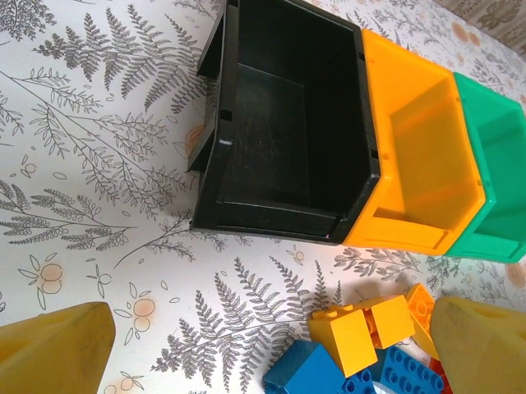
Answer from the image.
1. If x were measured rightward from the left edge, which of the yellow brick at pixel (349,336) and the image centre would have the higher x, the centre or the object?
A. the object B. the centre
A. the object
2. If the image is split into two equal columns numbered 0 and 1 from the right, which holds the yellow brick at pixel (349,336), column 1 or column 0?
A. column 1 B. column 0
B. column 0
